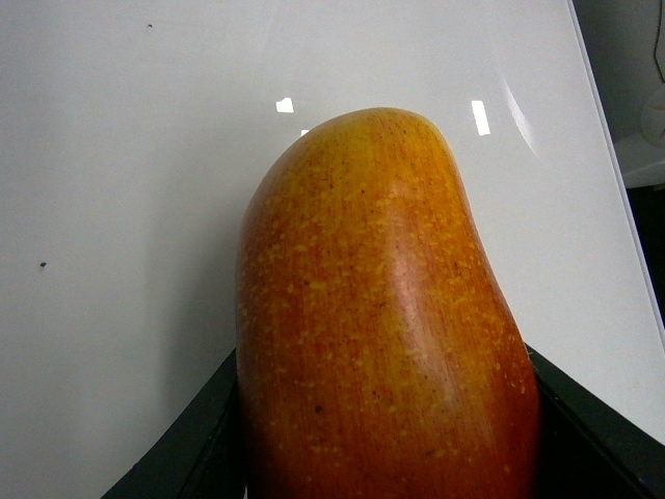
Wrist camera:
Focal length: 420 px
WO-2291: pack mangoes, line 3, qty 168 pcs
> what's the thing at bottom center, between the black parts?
looks like a mango
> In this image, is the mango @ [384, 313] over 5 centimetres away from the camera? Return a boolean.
true
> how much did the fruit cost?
can't tell from the photo
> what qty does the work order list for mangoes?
The work order lists 168 pcs.
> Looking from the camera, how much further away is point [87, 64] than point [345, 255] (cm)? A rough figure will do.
5
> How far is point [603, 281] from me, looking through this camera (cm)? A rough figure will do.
17
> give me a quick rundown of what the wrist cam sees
A shiny orange-red fruit with pale speckles fills the lower middle of the view, with black gripper parts on either side of it. Behind it is a glossy white surface with a couple of small dark specks and some light reflections. The top right corner shows part of a greyish-white area past the surface's edge.
